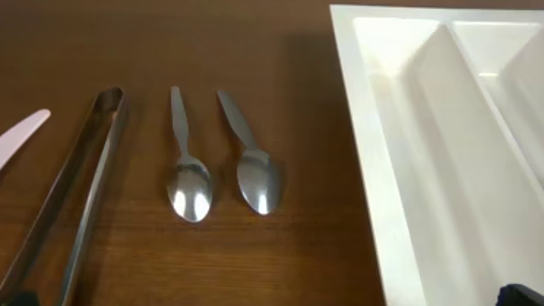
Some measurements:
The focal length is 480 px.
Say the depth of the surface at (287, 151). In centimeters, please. About 33.4 centimeters
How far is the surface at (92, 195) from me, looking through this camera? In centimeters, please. About 29.3 centimeters
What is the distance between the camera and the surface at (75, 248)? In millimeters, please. About 268 millimeters
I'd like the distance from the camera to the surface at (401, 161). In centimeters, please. About 33.2 centimeters
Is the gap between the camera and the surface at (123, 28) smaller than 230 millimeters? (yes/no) No
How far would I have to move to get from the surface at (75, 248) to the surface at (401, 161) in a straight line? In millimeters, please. About 216 millimeters
